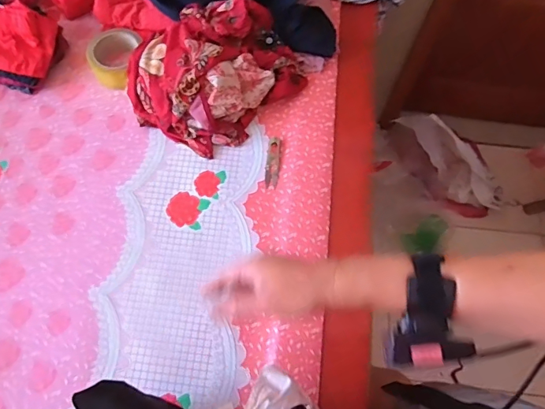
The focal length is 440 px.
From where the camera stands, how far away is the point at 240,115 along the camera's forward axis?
750mm

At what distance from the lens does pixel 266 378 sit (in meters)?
0.501

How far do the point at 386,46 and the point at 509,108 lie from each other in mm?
650

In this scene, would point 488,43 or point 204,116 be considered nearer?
point 204,116

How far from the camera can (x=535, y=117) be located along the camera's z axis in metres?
1.592

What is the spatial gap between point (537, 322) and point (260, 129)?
52.2 cm

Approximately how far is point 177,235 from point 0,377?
0.311 metres

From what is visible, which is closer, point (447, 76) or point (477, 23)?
point (477, 23)

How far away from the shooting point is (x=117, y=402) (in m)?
0.411

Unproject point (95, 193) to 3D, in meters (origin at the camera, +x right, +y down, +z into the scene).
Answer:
(-0.286, -0.017, 0.695)

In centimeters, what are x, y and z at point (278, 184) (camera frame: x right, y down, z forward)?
(0.7, -3.1, 71.5)

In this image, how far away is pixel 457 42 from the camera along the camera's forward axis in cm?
145.4

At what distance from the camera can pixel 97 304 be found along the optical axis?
0.625 m

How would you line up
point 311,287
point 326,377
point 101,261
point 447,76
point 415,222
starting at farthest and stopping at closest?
point 447,76, point 415,222, point 101,261, point 326,377, point 311,287

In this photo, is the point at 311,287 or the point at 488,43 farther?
the point at 488,43

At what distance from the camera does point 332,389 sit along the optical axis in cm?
58.9

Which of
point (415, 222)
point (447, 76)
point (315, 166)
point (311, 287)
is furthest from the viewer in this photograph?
point (447, 76)

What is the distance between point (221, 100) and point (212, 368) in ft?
1.325

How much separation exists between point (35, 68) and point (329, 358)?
2.194 ft

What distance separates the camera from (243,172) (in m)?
0.726

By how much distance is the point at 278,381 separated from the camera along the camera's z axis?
1.629ft

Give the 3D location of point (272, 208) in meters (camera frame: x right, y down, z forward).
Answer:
(-0.001, 0.007, 0.699)

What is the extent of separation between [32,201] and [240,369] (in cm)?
42.1
